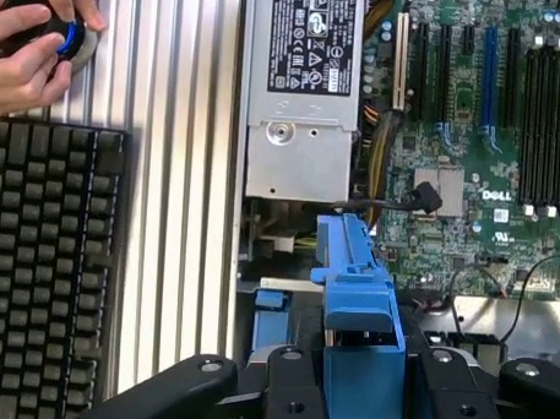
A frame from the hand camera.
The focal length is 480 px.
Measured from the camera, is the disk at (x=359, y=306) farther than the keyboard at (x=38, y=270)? No.
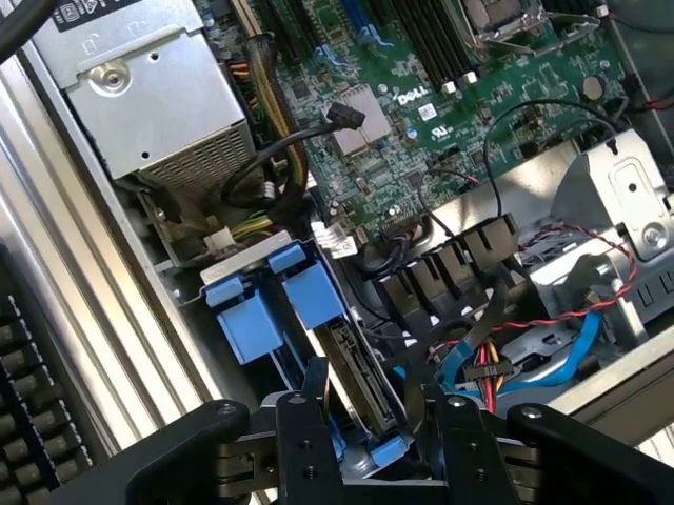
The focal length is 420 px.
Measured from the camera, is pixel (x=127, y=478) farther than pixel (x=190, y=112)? No.
